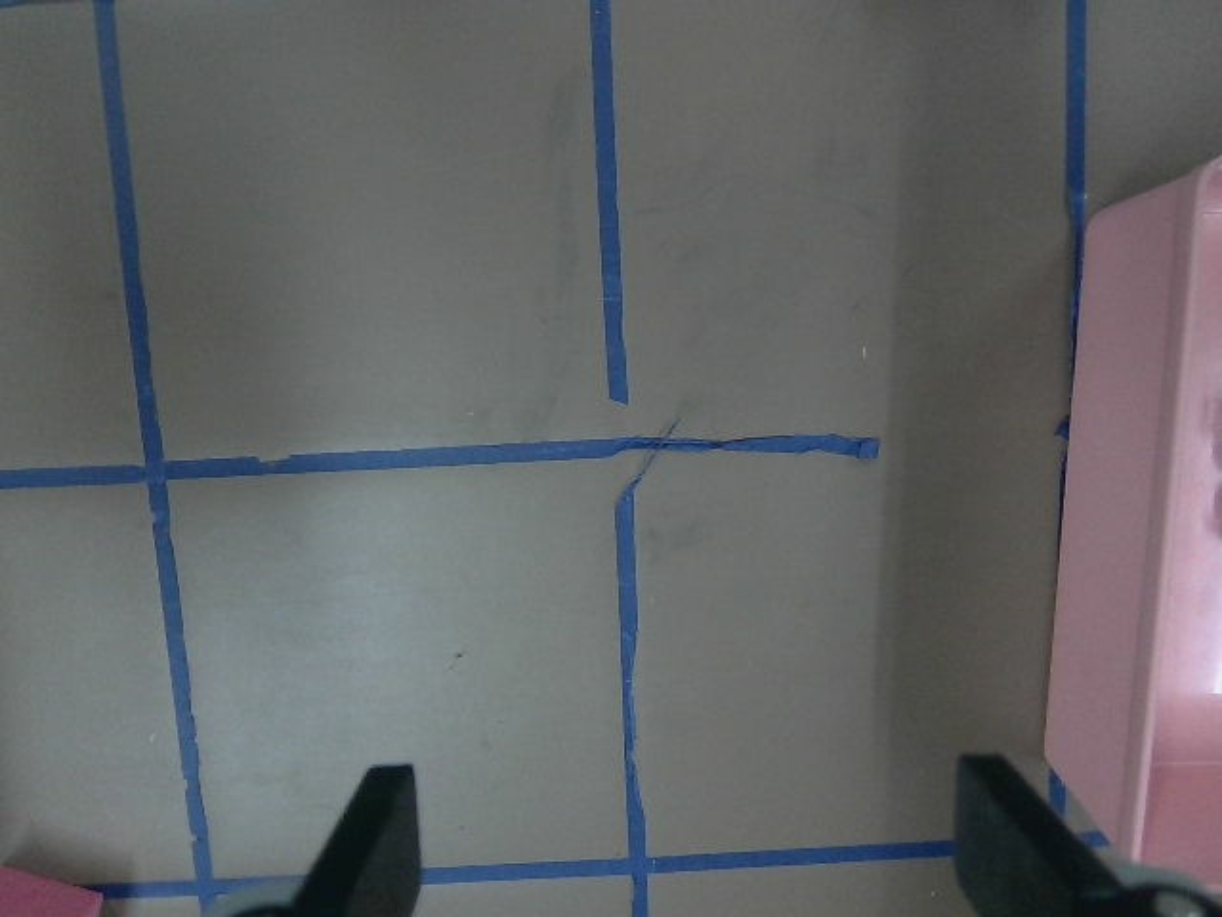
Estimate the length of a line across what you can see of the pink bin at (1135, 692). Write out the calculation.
Actual size ≈ 29.8 cm
Opposite edges: (1134, 199), (1134, 858)
Size in pixels = 858 - 199 = 659 px
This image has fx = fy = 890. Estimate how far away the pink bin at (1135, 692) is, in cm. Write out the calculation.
Depth = focal length * actual size / size in pixels = 890 * 29.8 / 659 = 40.2 cm
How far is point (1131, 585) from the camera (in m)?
0.40
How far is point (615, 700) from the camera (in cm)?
48.4
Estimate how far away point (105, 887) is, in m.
0.50
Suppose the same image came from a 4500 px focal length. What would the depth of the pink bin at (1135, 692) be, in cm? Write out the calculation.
Depth = focal length * actual size / size in pixels = 4500 * 29.8 / 659 = 203.5 cm
